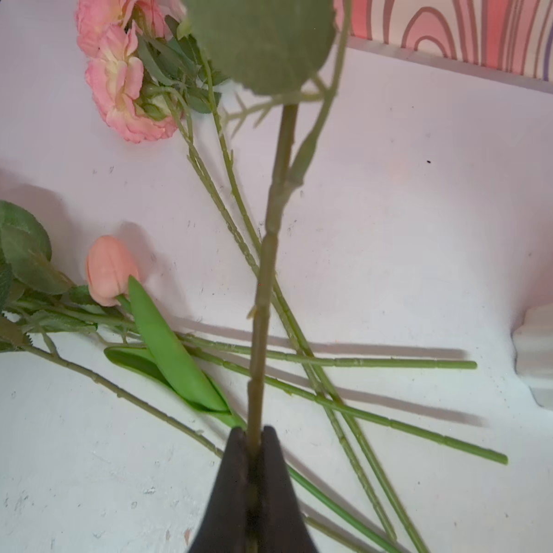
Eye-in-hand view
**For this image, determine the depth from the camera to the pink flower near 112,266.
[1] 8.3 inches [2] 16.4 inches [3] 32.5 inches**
[1] 8.3 inches

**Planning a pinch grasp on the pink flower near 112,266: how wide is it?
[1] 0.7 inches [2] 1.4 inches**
[2] 1.4 inches

